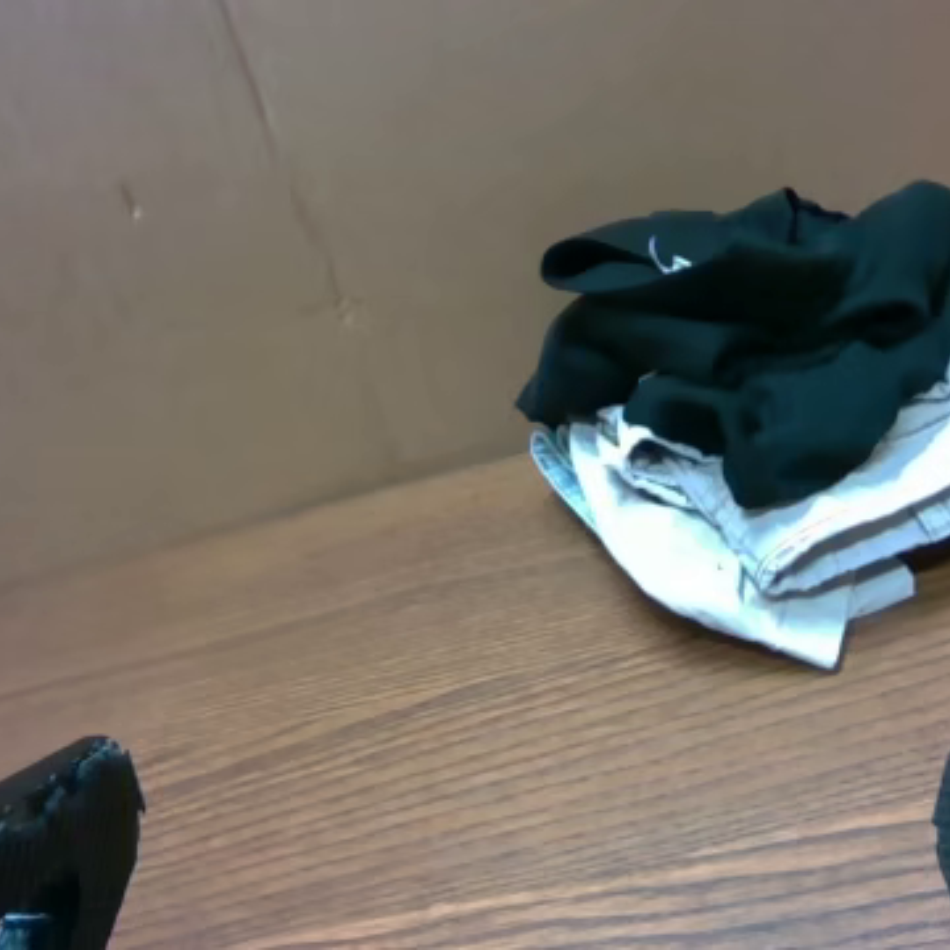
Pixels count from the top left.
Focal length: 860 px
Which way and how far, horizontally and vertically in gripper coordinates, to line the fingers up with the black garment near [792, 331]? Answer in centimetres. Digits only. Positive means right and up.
(+11.5, -3.3)
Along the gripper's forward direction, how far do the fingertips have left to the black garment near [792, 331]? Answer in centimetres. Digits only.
31.1
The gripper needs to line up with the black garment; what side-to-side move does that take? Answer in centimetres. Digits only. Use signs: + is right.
+11.5
